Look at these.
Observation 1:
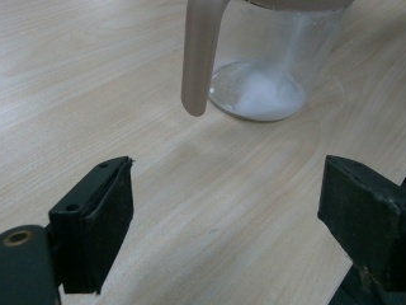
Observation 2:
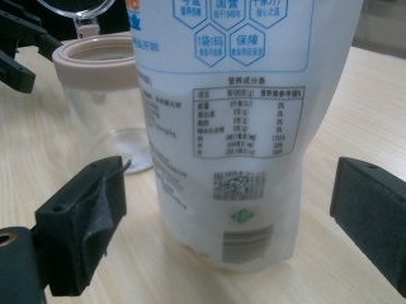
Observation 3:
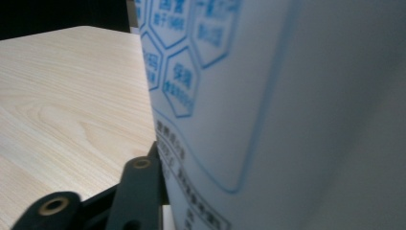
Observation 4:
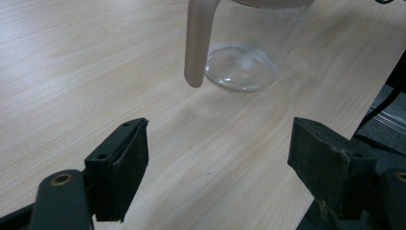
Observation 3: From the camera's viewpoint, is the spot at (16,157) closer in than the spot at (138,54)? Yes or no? Yes
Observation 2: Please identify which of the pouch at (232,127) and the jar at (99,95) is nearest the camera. pouch
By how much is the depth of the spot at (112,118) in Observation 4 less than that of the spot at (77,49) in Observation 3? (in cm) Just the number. 29.1
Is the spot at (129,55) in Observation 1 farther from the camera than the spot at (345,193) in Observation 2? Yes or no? Yes
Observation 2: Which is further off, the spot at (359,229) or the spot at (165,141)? spot at (165,141)
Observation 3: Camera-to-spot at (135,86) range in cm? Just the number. 31.8
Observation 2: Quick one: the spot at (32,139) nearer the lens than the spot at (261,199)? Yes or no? No
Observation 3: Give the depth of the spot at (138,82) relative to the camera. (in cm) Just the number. 33.3
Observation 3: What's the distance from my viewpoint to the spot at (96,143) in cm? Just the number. 21.2
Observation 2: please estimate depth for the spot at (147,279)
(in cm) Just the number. 15.9
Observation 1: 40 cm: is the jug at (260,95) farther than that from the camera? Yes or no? No
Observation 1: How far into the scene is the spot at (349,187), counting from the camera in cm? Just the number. 7.9
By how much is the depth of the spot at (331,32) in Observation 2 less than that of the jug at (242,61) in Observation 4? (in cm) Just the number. 7.8
